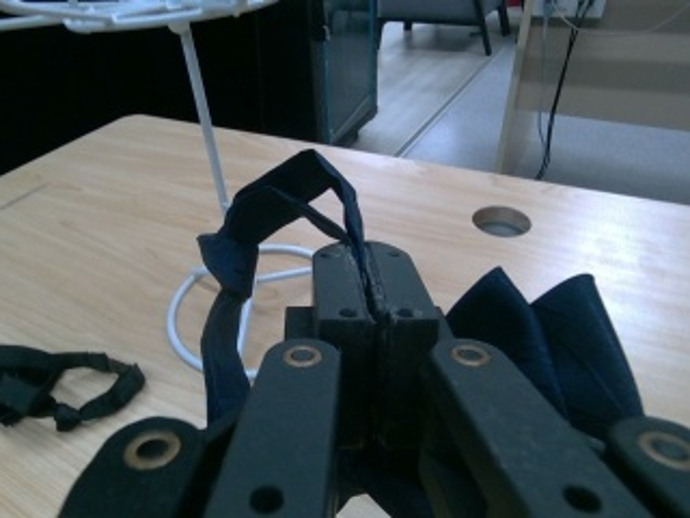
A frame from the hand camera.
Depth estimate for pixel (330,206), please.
About 44.5 cm.
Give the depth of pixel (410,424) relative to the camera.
About 8.3 cm.
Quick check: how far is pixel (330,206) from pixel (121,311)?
About 20.5 cm.
